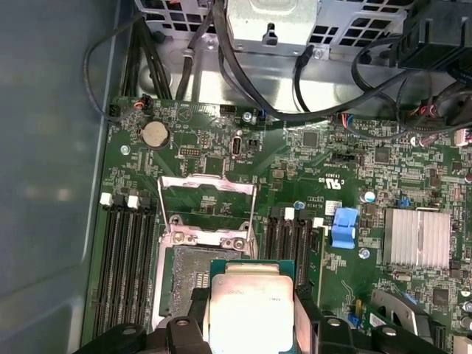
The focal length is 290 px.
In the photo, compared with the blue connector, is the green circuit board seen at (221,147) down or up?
Up
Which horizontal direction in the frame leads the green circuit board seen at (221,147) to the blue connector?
Right
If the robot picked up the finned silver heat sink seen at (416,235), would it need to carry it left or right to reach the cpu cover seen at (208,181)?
Left
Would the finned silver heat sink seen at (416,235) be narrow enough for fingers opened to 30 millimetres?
No
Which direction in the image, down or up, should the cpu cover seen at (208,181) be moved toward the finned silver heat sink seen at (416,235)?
Down
